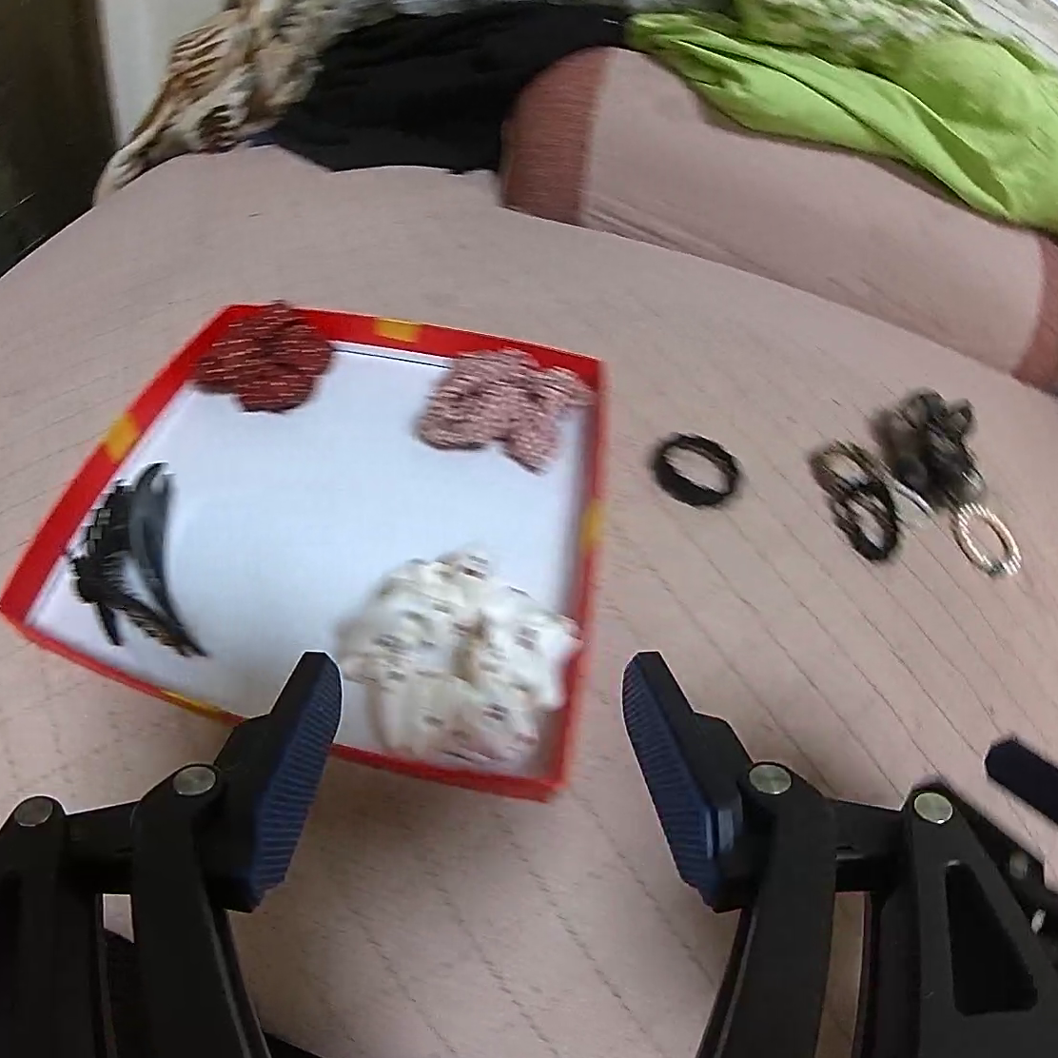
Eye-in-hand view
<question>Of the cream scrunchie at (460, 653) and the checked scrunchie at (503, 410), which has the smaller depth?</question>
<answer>the cream scrunchie</answer>
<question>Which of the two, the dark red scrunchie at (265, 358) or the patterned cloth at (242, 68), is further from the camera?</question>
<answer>the patterned cloth</answer>
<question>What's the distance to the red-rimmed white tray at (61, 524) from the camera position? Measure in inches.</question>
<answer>9.6 in</answer>
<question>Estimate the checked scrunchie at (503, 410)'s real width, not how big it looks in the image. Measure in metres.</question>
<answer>0.071 m</answer>
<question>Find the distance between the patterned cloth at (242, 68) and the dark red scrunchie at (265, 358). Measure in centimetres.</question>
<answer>61.1 cm</answer>
